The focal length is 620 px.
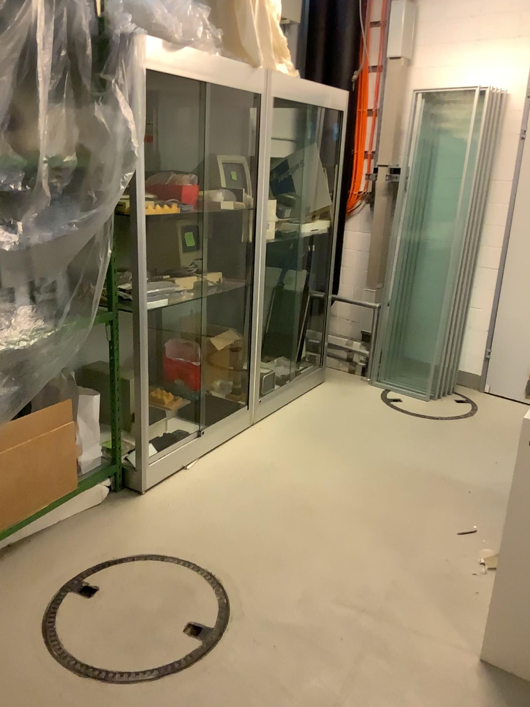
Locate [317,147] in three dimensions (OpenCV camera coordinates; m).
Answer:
(0.36, -1.41, 4.20)

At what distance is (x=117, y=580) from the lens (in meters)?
2.36

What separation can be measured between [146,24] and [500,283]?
2919mm

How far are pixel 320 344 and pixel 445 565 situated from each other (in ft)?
8.73

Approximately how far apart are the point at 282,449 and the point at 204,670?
5.31 feet

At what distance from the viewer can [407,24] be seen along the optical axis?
4.45m

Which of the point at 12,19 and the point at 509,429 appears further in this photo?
the point at 509,429

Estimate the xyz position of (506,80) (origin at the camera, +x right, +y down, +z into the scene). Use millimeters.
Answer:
(1571, -1778, 4006)

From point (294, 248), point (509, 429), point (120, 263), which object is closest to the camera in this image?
point (120, 263)

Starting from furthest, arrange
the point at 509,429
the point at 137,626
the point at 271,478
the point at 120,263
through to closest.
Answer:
the point at 509,429, the point at 271,478, the point at 120,263, the point at 137,626

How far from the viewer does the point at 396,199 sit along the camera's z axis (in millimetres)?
4538

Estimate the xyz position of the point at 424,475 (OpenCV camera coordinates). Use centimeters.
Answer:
(84, 64, 326)

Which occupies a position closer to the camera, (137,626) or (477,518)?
(137,626)

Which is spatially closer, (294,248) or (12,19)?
(12,19)

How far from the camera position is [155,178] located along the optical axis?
295 cm

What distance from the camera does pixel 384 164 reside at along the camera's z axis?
482 cm

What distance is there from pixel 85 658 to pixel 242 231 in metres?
2.42

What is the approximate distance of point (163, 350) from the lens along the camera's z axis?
3.59 m

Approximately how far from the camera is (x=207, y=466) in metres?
3.27

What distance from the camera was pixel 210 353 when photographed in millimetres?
3787

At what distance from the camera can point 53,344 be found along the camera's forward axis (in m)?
2.35

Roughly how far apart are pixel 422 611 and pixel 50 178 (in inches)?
82.0

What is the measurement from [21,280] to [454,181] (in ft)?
9.56
